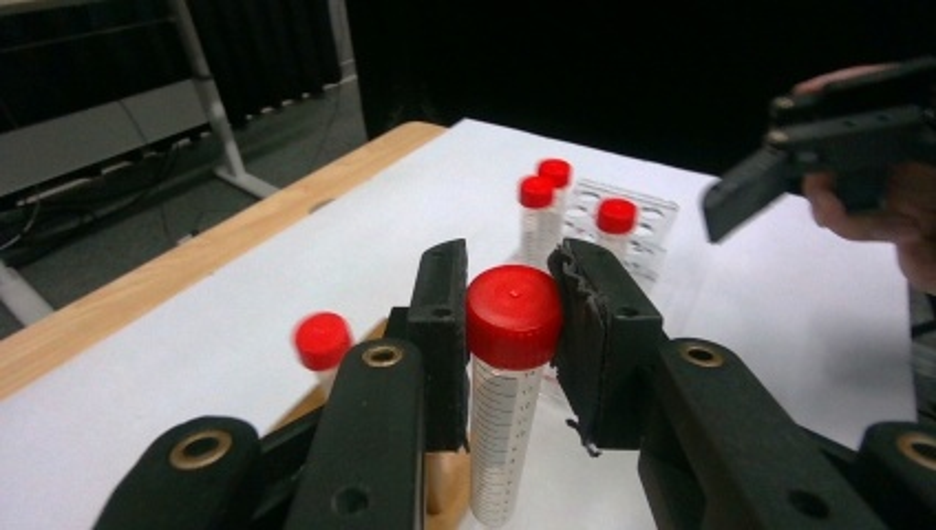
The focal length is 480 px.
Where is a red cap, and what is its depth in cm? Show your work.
Pixel: (323, 334)
Edges: (314, 314), (332, 367)
Size in the image = √((332 − 314)² + (367 − 314)²) = 56 px
Real size ≈ 2.1 cm
Distance = focal length × real size ÷ size in the image = 480 × 2.1 ÷ 56 = 18.0 cm
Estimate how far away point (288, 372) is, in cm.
33.1
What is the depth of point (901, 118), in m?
0.177
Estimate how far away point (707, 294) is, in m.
0.382
